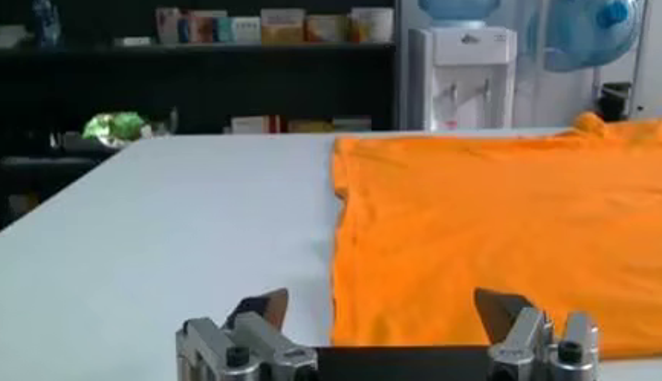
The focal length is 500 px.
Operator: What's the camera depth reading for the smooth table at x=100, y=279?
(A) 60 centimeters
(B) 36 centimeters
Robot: (B) 36 centimeters
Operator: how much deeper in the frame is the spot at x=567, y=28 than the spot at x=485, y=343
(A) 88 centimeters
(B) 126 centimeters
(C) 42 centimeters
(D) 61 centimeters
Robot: (B) 126 centimeters
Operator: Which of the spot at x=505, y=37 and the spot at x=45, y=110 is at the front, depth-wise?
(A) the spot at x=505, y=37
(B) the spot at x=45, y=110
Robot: (A) the spot at x=505, y=37
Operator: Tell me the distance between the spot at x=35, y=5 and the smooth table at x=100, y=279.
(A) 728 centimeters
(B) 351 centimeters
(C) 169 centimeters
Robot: (C) 169 centimeters
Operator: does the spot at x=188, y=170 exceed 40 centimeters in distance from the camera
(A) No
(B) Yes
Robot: (B) Yes
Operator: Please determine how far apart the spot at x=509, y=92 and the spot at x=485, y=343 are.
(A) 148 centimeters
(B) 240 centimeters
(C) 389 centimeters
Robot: (A) 148 centimeters
